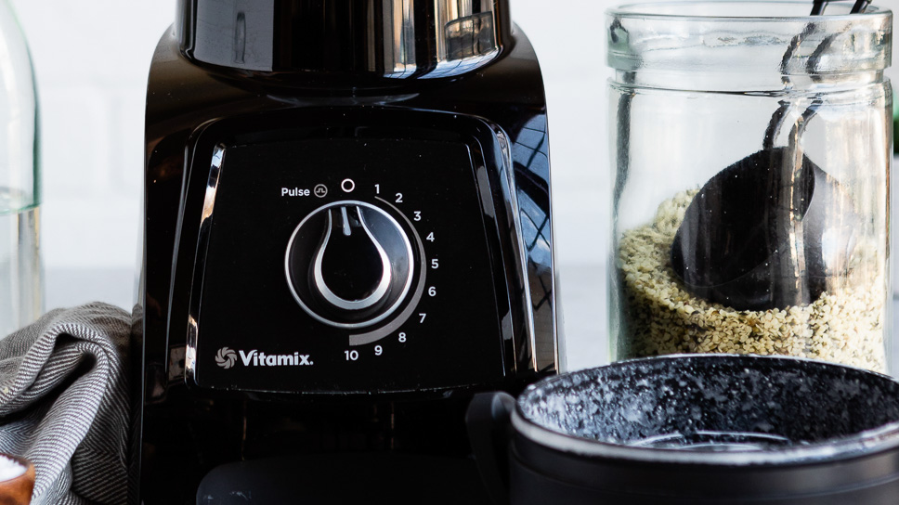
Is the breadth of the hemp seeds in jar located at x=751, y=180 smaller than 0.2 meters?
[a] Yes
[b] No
a
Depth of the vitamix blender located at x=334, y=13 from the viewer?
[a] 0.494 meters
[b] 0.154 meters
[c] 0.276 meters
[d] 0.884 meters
d
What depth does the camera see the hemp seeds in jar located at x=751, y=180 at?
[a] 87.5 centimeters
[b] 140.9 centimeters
a
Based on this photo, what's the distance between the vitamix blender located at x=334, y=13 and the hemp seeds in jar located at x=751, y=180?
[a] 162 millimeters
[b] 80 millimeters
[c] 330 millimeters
a
